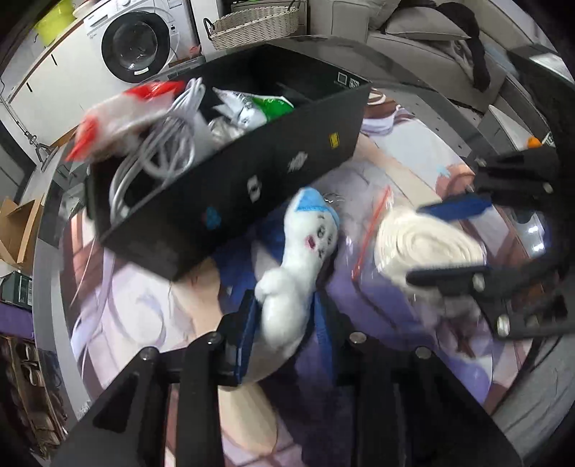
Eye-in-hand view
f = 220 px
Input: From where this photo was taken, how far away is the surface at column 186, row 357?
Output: The z-distance from the camera to the surface at column 186, row 357 is 64 mm.
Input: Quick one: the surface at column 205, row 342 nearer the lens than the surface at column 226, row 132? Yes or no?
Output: Yes
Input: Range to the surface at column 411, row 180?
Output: Looking through the camera, the surface at column 411, row 180 is about 164 mm away.
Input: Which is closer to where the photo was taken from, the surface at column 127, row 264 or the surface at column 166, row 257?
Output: From the camera's viewpoint, the closer of the surface at column 127, row 264 and the surface at column 166, row 257 is the surface at column 166, row 257.
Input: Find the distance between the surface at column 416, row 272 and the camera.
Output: The surface at column 416, row 272 sits 114 mm from the camera.
